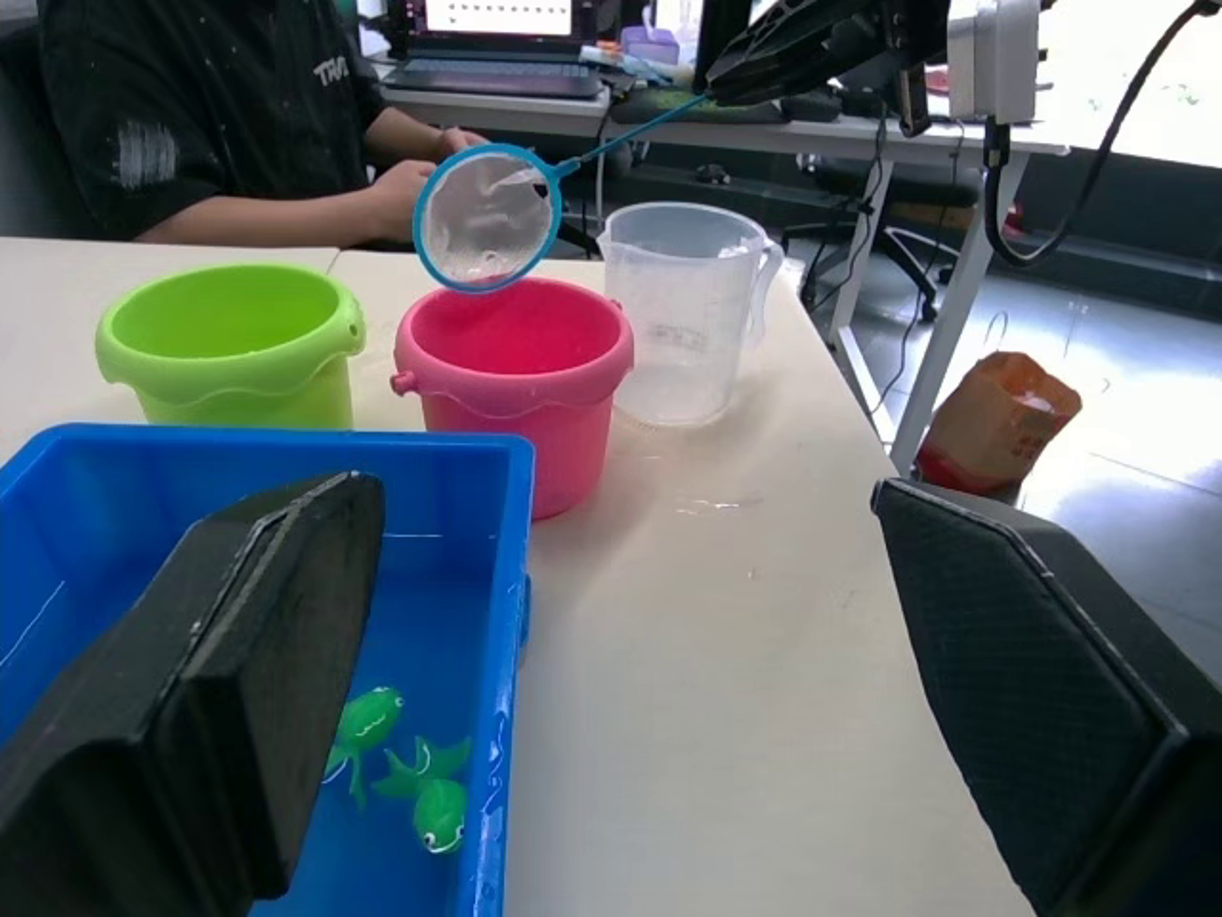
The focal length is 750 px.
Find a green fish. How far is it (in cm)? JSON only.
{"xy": [367, 721], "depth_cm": 24.3}
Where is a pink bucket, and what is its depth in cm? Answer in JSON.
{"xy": [527, 358], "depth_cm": 39.8}
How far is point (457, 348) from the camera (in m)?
0.39
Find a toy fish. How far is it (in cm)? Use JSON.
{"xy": [440, 797], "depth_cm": 22.4}
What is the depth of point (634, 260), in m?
0.40
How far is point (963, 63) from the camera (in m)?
0.30
